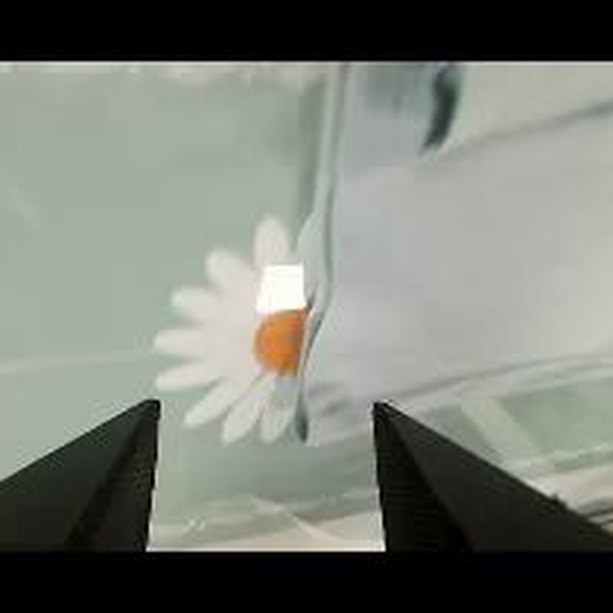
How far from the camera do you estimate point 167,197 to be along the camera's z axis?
234mm

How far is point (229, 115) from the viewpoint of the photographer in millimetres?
226

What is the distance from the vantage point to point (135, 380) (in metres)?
0.272

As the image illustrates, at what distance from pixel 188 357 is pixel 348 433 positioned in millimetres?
103

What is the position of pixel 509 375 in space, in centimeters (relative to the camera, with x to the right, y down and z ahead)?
(10.4, 3.5, 36.5)

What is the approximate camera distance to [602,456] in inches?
17.88

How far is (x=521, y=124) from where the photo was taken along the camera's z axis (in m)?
0.274

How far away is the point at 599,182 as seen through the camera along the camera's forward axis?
0.308 meters

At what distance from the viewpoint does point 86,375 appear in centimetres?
26.2

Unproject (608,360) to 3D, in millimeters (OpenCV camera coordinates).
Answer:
(166, 30, 392)

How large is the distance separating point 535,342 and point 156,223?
0.211 m

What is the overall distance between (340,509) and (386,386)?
3.43 inches

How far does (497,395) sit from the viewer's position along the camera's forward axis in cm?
37.2

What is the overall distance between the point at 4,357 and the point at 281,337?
10.7cm

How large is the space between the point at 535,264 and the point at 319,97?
142 millimetres

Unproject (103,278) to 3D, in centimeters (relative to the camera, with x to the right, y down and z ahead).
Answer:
(-7.0, -1.0, 24.1)

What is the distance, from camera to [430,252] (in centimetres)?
29.4

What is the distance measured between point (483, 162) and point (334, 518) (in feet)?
0.681
